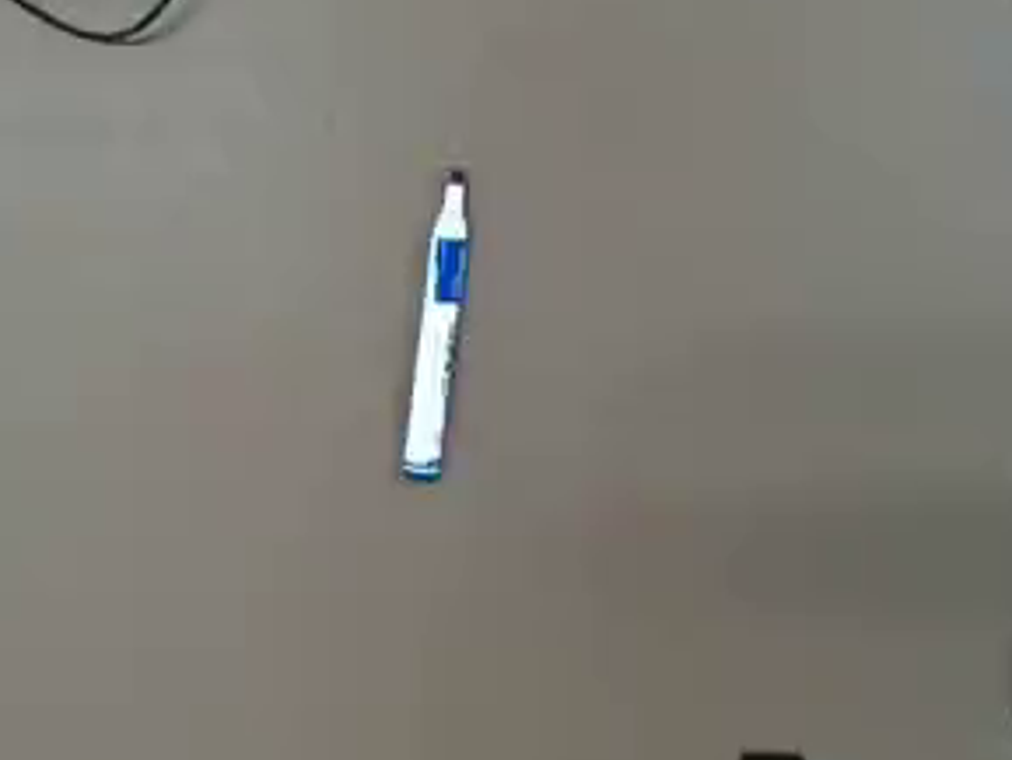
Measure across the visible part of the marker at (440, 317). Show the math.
Actual size ≈ 13.6 cm
Opposite edges: (420, 481), (458, 172)
Size in pixels = √((458 − 420)² + (481 − 172)²) = 311 px
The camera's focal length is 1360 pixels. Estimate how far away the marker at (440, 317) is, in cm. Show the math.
Distance = focal length × actual size ÷ size in pixels = 1360 × 13.6 ÷ 311 = 59.5 cm
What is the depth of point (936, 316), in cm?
59.4
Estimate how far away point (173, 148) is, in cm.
60.1
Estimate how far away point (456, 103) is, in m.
0.59
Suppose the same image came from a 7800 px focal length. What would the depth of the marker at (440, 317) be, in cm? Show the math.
Distance = focal length × actual size ÷ size in pixels = 7800 × 13.6 ÷ 311 = 341.1 cm
